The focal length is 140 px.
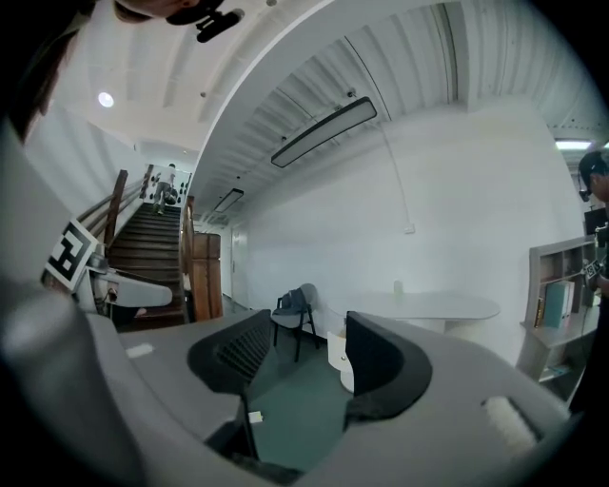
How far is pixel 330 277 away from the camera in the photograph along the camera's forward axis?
1610mm

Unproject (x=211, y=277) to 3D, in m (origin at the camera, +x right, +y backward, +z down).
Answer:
(-0.557, -0.726, 0.209)

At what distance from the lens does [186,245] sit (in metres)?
1.899

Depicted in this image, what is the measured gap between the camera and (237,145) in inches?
59.58

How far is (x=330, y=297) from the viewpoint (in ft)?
5.215

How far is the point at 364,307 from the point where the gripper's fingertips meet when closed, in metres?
0.982

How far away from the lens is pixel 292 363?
3.990 ft

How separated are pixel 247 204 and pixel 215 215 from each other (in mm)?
1254

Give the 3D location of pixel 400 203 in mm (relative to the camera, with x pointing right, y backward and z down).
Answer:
(846, -1166, -351)

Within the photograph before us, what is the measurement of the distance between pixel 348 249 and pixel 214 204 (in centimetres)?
338.7

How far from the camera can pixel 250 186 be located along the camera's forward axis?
8.598 ft

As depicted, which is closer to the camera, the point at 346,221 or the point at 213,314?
the point at 213,314

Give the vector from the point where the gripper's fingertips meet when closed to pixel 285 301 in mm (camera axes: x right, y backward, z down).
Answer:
(-276, -1635, 713)

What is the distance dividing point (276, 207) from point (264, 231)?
52.0 centimetres

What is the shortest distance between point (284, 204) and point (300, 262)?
94.6cm

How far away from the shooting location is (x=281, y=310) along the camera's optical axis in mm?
1646

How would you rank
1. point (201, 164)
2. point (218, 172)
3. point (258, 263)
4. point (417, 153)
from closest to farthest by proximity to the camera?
point (417, 153)
point (201, 164)
point (218, 172)
point (258, 263)

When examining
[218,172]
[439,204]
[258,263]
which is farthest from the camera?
[258,263]

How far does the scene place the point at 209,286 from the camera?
710 millimetres

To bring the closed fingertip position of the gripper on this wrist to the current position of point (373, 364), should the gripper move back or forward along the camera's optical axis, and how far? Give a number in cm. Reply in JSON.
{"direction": "back", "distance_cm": 5.0}

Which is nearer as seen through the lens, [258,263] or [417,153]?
[417,153]

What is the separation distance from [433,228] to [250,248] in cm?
295.7

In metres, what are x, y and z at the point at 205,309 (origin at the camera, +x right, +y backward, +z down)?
(-0.583, -0.664, 0.388)

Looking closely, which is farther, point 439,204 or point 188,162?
point 188,162

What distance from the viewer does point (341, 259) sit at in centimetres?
153.6

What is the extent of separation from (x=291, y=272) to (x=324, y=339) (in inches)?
39.23

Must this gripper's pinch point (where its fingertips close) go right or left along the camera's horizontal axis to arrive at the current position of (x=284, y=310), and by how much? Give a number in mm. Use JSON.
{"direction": "left", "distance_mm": 277}
